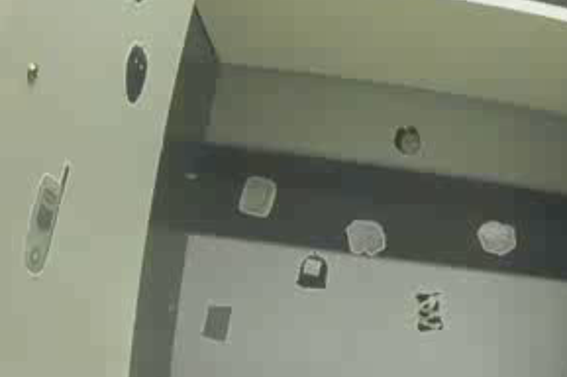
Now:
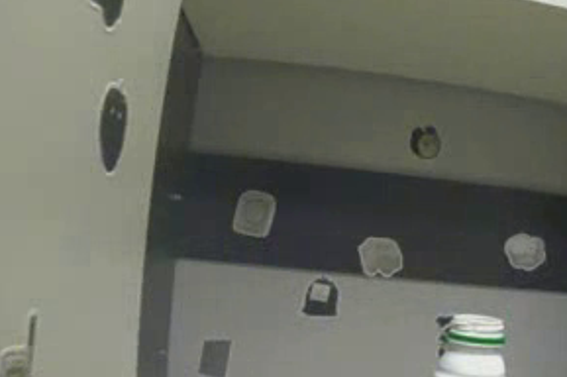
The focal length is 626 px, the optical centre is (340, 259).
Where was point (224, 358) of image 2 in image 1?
[226, 323]
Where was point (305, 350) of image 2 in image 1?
[298, 318]
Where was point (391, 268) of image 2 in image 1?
[375, 247]
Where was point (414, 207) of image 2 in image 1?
[399, 196]
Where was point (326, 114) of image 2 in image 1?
[322, 115]
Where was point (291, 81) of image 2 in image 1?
[293, 87]
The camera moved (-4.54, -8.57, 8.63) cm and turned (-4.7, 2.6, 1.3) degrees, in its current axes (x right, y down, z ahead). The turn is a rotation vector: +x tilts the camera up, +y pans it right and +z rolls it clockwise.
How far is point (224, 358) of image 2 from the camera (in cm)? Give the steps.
In image 1: (226, 323)
Lens distortion: too large to triangulate
Depth by eye ~ 63.7 cm
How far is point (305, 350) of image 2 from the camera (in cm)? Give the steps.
In image 1: (298, 318)
Lens distortion: too large to triangulate
Depth by eye ~ 64.5 cm
